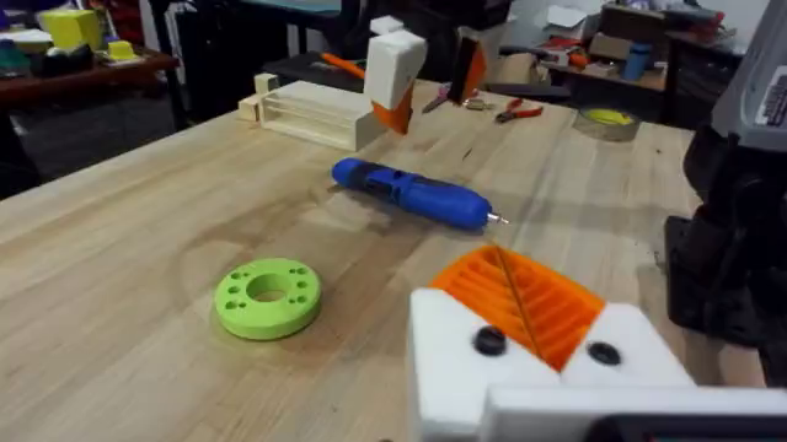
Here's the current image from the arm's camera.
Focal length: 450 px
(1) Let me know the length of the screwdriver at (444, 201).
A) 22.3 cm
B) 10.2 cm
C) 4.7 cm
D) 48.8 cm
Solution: A
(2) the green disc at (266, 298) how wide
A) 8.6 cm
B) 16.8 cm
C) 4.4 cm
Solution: A
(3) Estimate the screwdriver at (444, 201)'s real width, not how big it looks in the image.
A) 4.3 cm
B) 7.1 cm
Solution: A
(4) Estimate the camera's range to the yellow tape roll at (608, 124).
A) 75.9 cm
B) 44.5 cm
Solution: A
